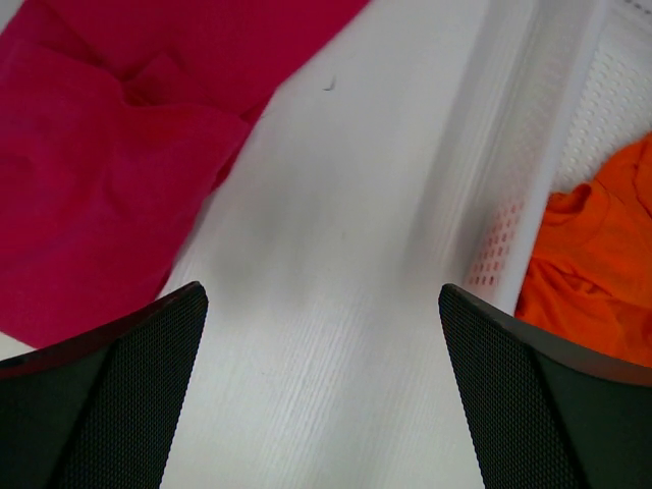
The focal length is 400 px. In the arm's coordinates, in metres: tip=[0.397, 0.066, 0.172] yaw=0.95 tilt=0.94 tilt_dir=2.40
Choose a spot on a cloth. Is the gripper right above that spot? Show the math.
Cloth: at (587, 285)
Where the gripper would land: (289, 278)
Gap right in the image ~ 0.204 m
Gap up in the image ~ -0.004 m
Image right, in the arm's axes = (cos(yaw), sin(yaw)) = (cos(0.95), sin(0.95)) = (0.582, 0.813)
Image up, in the arm's axes = (-sin(yaw), cos(yaw)) = (-0.813, 0.582)
Move = gap right * image right + gap up * image up = 0.204 * (0.582, 0.813) + (-0.004) * (-0.813, 0.582) = (0.122, 0.164) m
Target = tip + move = (0.397, 0.066) + (0.122, 0.164) = (0.519, 0.230) m
Distance to move = sqrt(0.122**2 + 0.164**2) = 0.204 m
Lined up (within 0.02 m)? 0.204 >= 0.02, so no
